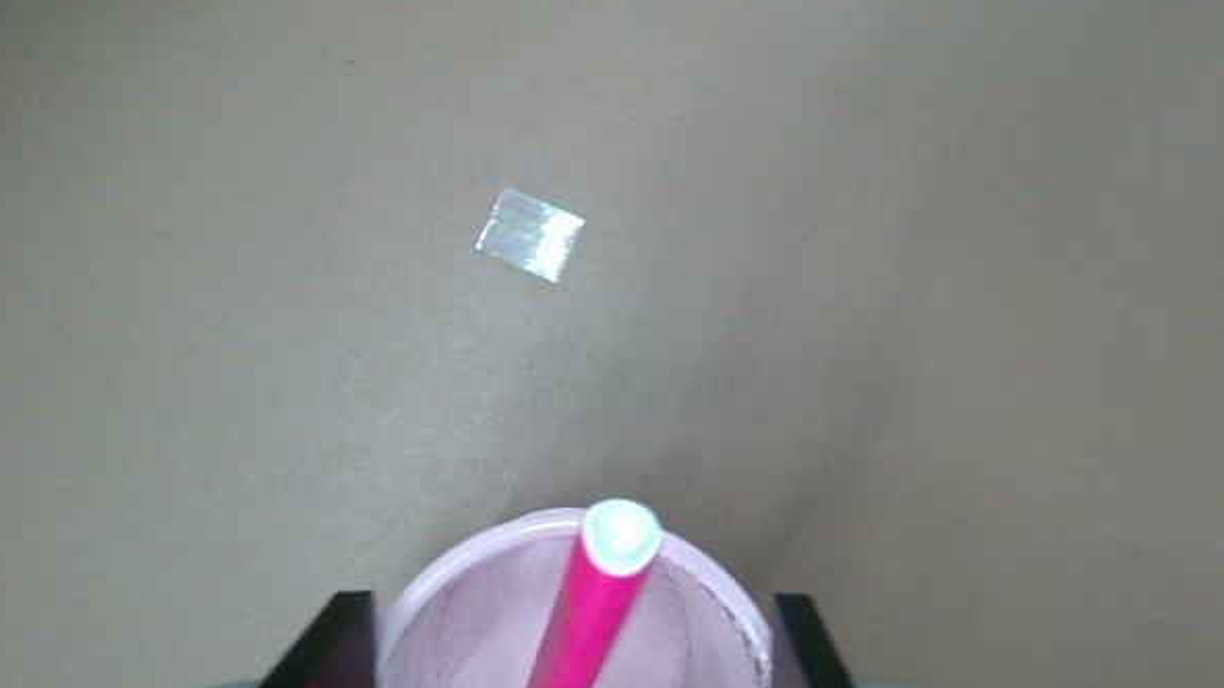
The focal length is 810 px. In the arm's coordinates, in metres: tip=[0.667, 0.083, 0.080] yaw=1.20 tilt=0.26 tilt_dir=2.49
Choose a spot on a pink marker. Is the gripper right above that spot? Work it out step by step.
Pink marker: at (576, 639)
Where the gripper would land: (575, 621)
Error right in the image ~ 0.000 m
Error up in the image ~ 0.000 m
Image right, in the arm's axes = (cos(yaw), sin(yaw)) = (cos(1.20), sin(1.20)) = (0.362, 0.932)
Image up, in the arm's axes = (-sin(yaw), cos(yaw)) = (-0.932, 0.362)
Move = error right * image right + error up * image up = 0.000 * (0.362, 0.932) + 0.000 * (-0.932, 0.362) = (0.000, 0.000) m
Target = tip + move = (0.667, 0.083) + (0.000, 0.000) = (0.667, 0.083) m
Distance to move = sqrt(0.000**2 + 0.000**2) = 0.000 m
Lined up (within 0.02 m)? 0.000 < 0.02, so yes
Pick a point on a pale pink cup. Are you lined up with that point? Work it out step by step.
Pale pink cup: at (438, 651)
Where the gripper would land: (575, 621)
Error right in the image ~ -0.036 m
Error up in the image ~ -0.017 m
Image right, in the arm's axes = (cos(yaw), sin(yaw)) = (cos(1.20), sin(1.20)) = (0.362, 0.932)
Image up, in the arm's axes = (-sin(yaw), cos(yaw)) = (-0.932, 0.362)
Move = error right * image right + error up * image up = -0.036 * (0.362, 0.932) + (-0.017) * (-0.932, 0.362) = (0.003, -0.040) m
Target = tip + move = (0.667, 0.083) + (0.003, -0.040) = (0.670, 0.043) m
Distance to move = sqrt(0.003**2 + (-0.040)**2) = 0.040 m
Lined up (within 0.02 m)? 0.040 >= 0.02, so no
